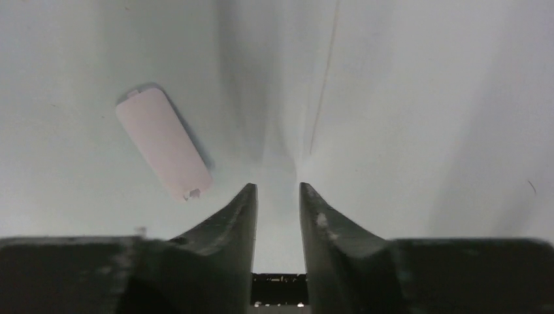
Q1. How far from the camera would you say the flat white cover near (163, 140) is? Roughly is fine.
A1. It's about 15 cm away.

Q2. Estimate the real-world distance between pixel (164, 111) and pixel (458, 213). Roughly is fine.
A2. Estimated: 19 cm.

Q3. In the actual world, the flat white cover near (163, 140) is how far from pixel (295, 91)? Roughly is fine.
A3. Best guess: 7 cm.

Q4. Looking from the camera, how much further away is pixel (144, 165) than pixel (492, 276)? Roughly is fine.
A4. Depth difference is 12 cm.

